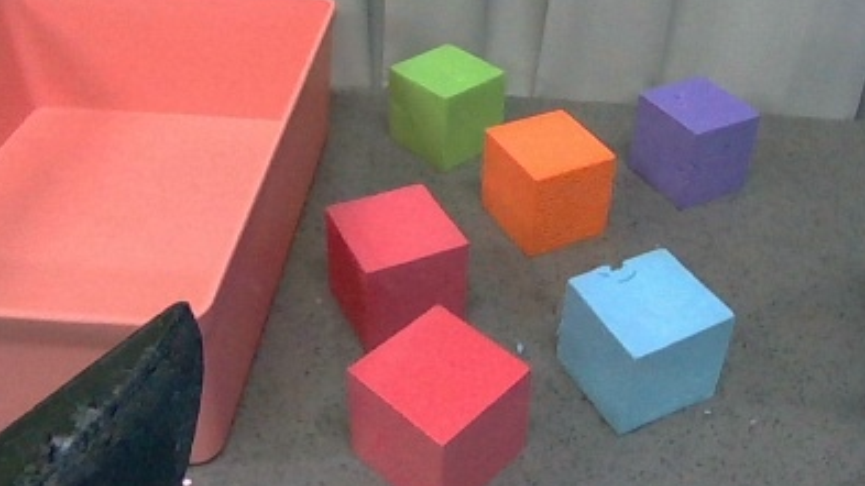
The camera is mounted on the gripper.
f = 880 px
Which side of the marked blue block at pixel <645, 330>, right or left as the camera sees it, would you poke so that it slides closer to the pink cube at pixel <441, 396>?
Right
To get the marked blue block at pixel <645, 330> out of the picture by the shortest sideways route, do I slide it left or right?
Right
